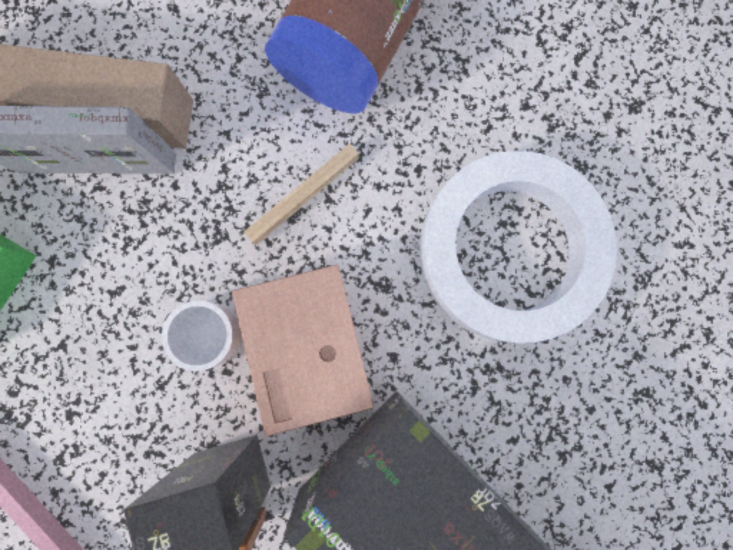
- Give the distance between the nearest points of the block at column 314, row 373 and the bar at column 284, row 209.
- 3 cm
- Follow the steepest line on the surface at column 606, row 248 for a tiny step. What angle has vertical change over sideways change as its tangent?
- 0 deg
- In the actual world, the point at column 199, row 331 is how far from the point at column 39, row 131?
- 13 cm
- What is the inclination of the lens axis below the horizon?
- 84 deg
